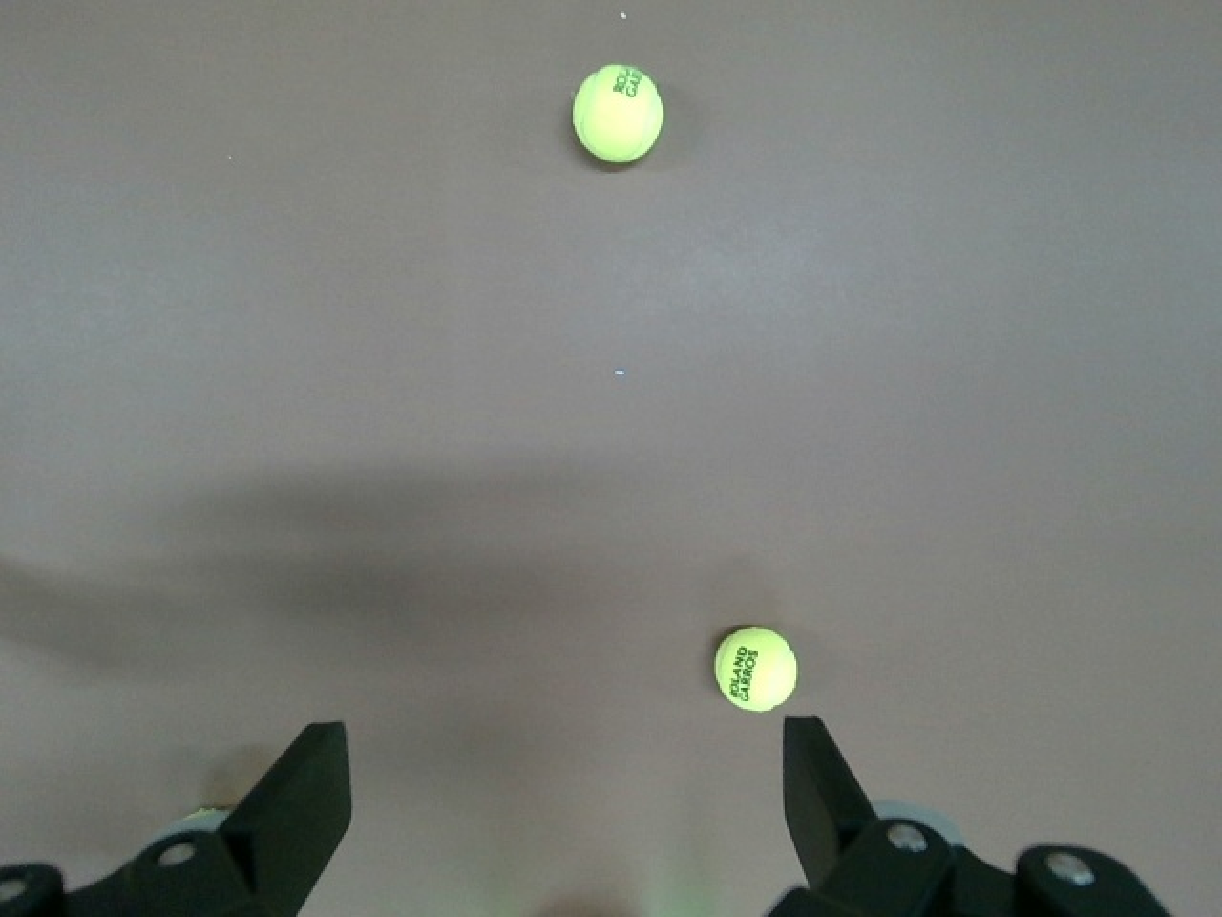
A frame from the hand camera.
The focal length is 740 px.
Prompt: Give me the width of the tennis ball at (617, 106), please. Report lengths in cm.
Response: Close to 6.7 centimeters.

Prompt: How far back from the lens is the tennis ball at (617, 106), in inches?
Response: Depth: 21.2 inches.

